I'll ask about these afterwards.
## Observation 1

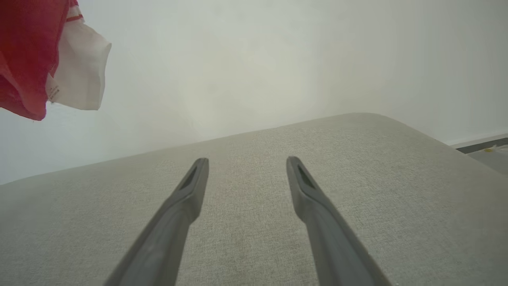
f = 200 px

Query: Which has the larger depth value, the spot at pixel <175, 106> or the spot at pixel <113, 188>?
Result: the spot at pixel <175, 106>
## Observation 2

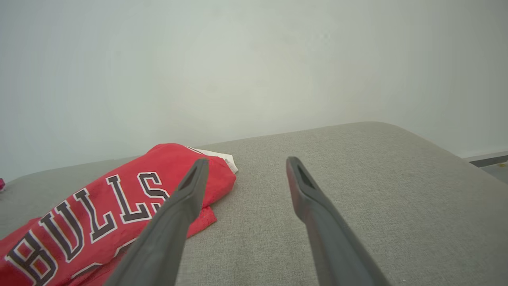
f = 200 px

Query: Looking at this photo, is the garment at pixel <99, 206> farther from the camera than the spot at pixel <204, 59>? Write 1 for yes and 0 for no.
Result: 0
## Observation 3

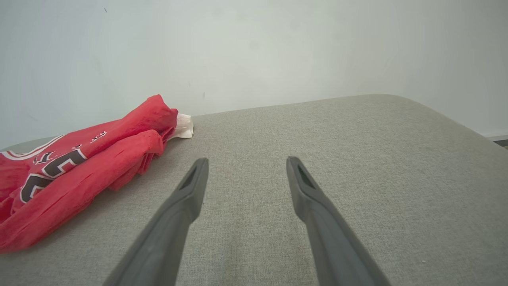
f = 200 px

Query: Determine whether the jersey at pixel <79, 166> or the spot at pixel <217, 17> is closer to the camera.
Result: the jersey at pixel <79, 166>
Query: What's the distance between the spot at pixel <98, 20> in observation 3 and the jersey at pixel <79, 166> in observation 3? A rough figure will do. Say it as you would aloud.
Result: nineteen inches
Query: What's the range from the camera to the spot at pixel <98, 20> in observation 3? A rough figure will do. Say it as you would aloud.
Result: nineteen inches
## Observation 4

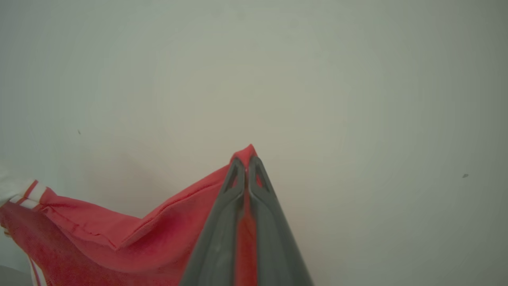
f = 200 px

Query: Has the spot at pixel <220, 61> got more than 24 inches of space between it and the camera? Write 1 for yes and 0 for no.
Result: 0
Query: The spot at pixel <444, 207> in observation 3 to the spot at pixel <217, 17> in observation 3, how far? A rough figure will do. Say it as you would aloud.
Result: twenty-three inches
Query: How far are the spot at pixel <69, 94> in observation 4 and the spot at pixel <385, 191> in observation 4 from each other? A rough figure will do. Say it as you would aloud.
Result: twenty-one inches
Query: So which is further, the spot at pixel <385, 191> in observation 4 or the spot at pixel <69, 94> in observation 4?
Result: the spot at pixel <69, 94> in observation 4
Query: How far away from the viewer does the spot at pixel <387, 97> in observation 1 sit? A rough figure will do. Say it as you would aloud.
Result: twenty-four inches
